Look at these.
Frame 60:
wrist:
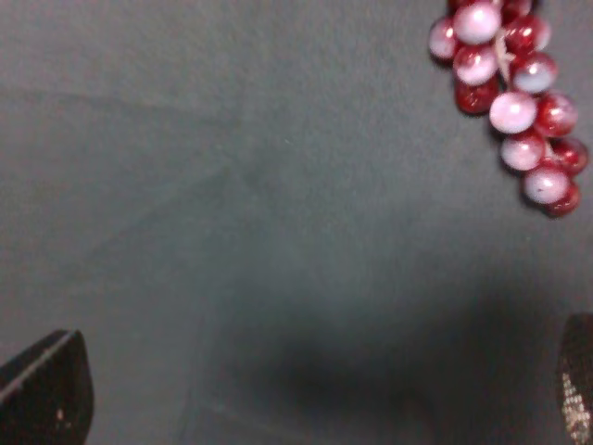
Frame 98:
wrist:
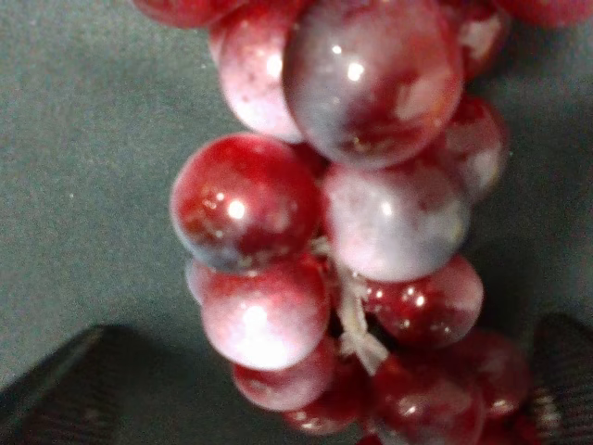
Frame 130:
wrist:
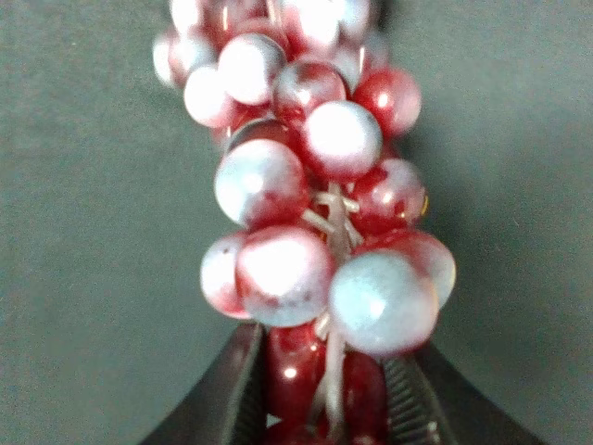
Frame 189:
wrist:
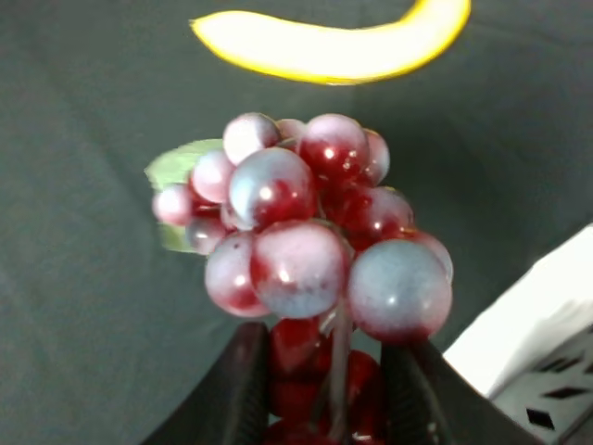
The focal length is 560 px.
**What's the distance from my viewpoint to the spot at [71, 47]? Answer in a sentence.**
The z-distance from the camera to the spot at [71, 47] is 14.1 in.

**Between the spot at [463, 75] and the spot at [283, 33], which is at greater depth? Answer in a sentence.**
Between the spot at [463, 75] and the spot at [283, 33], the one lying at greater depth is the spot at [463, 75].

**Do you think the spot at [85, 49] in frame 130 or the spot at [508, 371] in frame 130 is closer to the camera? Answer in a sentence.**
Comparing the spot at [85, 49] in frame 130 with the spot at [508, 371] in frame 130, the nearer to the camera is the spot at [85, 49] in frame 130.

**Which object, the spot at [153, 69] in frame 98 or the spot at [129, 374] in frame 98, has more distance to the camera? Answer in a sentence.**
Of the spot at [153, 69] in frame 98 and the spot at [129, 374] in frame 98, the one with the larger depth is the spot at [129, 374] in frame 98.

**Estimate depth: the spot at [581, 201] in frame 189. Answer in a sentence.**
Along the camera's viewing axis, the spot at [581, 201] in frame 189 is 17.4 in out.

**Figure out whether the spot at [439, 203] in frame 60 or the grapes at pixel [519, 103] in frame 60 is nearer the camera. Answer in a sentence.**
Of the grapes at pixel [519, 103] in frame 60 and the spot at [439, 203] in frame 60, nearest the camera position is the grapes at pixel [519, 103] in frame 60.

